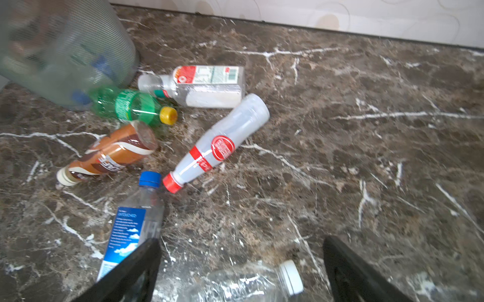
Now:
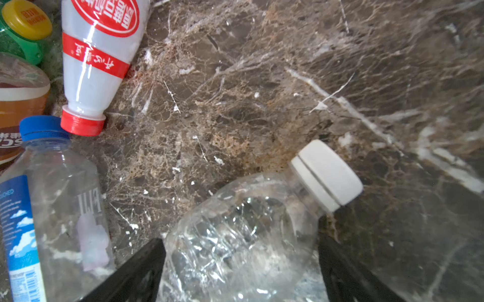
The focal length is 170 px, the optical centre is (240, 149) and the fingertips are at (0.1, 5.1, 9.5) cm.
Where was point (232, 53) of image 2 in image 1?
[266, 192]
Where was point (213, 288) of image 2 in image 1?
out of view
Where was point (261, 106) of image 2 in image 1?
[271, 226]
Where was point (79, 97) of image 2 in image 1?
[182, 173]
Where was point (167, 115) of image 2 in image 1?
[221, 203]
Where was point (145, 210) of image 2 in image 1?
[185, 251]
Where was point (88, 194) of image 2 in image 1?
[147, 223]
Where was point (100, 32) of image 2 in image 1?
[211, 154]
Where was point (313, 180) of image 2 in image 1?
[288, 279]
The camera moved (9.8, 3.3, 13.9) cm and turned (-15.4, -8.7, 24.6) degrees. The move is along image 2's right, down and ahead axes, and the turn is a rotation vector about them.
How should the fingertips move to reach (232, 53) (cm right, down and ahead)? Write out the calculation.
Match in image 1: (266, 192)
Lens distortion: small, but non-square pixels can throw off triangulation
Depth: about 13.7 cm
Right of the camera: about -0.6 cm
Down from the camera: about -7.3 cm
Offset = (right, down, depth) - fingertips = (-0.6, -7.3, 13.7) - (0.1, 5.1, 9.5) = (-0.7, -12.4, 4.2) cm
Would the fingertips close on that exact spot? no
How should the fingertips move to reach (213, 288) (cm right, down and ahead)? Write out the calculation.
Match in image 1: out of view, so can't triangulate
Depth: about 12.8 cm
Right of the camera: about -2.1 cm
Down from the camera: about 9.8 cm
Offset = (right, down, depth) - fingertips = (-2.1, 9.8, 12.8) - (0.1, 5.1, 9.5) = (-2.2, 4.7, 3.3) cm
Would the fingertips close on that exact spot? no
